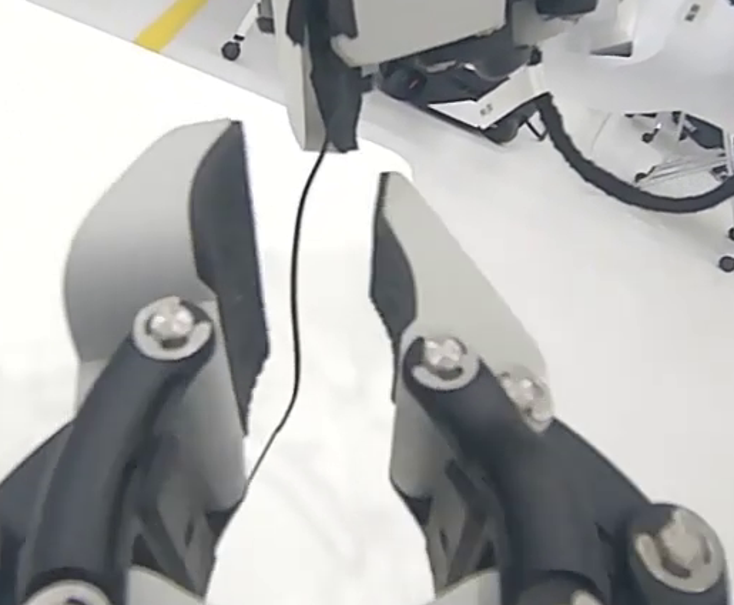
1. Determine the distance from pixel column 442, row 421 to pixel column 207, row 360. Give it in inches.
1.2
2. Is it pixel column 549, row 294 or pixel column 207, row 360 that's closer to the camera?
pixel column 207, row 360
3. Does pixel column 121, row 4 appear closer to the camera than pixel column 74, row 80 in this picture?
No.
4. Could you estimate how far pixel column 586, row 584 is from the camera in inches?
2.8
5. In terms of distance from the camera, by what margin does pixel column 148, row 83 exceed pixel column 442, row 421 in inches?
20.2
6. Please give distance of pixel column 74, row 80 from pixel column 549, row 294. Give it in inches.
67.7
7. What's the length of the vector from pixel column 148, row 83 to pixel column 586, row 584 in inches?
24.3
